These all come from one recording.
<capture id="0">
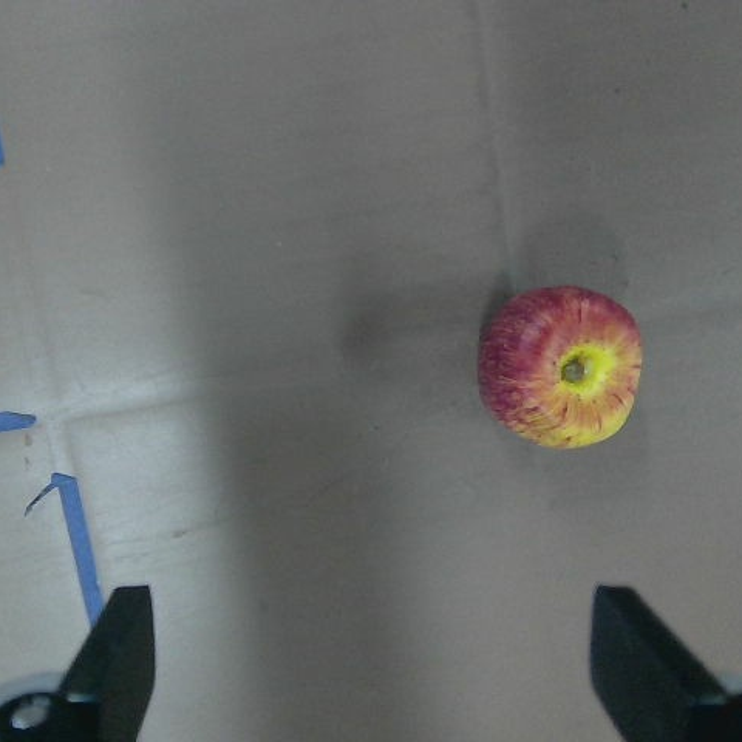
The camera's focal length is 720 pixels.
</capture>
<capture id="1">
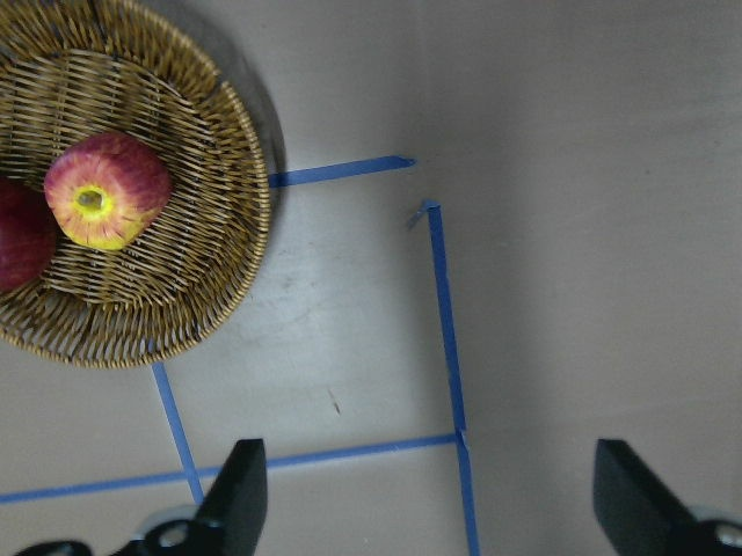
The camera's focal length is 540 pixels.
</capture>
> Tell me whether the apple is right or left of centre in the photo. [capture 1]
Left.
